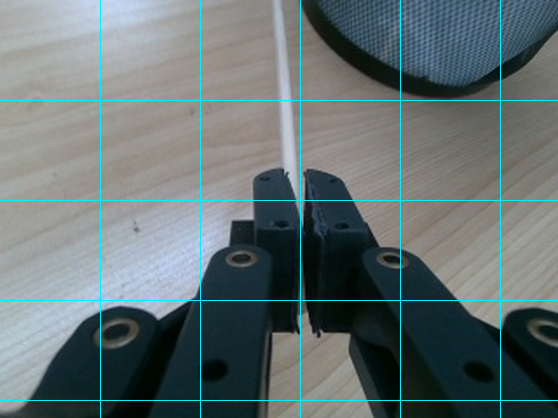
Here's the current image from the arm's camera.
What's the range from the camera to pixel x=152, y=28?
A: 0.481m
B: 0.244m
B
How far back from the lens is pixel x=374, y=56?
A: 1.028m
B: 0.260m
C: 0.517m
B
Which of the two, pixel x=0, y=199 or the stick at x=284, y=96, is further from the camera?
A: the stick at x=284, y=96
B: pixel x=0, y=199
A
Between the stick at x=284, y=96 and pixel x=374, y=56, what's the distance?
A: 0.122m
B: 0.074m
B
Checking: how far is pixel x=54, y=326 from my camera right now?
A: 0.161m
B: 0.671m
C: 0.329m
A
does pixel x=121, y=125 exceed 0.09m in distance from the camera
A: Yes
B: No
A
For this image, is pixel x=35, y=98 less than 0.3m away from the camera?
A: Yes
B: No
A
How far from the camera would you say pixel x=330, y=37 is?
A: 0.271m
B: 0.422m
A
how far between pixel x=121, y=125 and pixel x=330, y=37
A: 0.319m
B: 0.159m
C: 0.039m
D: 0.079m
B
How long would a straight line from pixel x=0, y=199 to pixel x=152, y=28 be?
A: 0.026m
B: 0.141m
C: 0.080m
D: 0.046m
B
